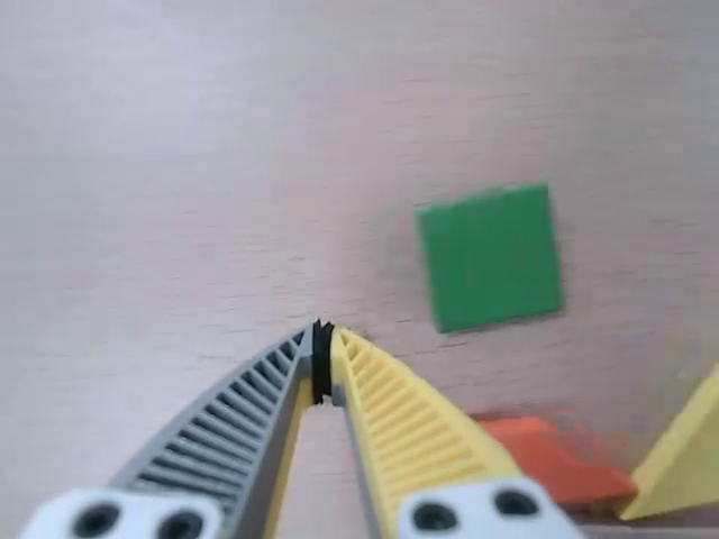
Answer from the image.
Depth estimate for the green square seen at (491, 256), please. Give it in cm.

13.0 centimeters

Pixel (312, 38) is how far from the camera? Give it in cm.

12.9 centimeters

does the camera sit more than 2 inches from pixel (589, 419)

yes

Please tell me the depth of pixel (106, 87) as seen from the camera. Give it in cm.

13.1 centimeters

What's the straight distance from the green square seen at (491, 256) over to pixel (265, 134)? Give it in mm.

66 millimeters

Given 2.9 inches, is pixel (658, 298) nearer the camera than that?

no

